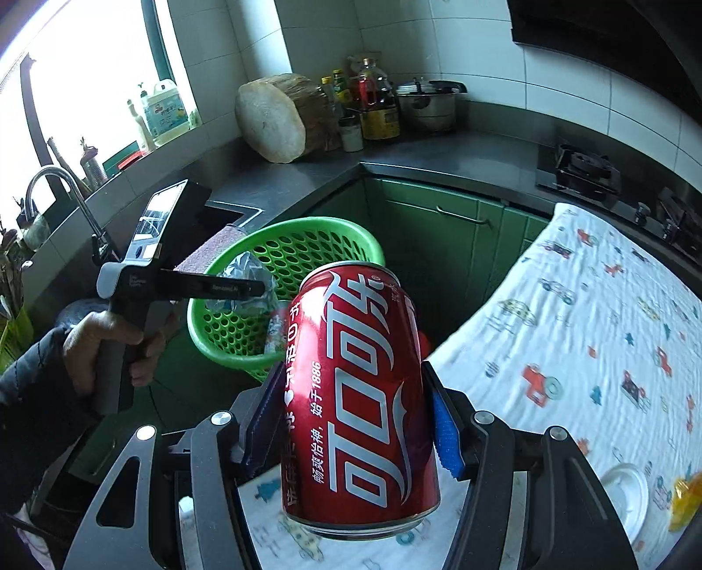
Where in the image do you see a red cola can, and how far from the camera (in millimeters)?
(360,395), 85 millimeters

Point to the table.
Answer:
(592, 329)

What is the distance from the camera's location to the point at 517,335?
0.749ft

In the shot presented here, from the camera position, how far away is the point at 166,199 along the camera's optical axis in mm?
190

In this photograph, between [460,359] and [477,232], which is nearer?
[460,359]

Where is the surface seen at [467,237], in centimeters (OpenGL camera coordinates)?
(29.2, 15.2, -61.7)

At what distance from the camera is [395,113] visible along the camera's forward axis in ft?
2.251

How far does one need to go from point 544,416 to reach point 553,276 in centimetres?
18.2

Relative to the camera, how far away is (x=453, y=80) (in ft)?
2.329

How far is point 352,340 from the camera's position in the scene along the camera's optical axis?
0.096 m

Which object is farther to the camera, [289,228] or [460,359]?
[289,228]

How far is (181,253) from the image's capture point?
725 millimetres

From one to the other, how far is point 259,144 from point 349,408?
95.5cm

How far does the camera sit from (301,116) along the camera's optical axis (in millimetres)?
572

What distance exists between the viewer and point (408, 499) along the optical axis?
7.0cm

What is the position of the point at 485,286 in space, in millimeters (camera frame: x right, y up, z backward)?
(372, 33, -680)

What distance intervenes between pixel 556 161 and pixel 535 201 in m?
0.275

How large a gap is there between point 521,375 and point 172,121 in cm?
108.6

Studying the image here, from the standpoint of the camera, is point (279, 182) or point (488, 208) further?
point (279, 182)
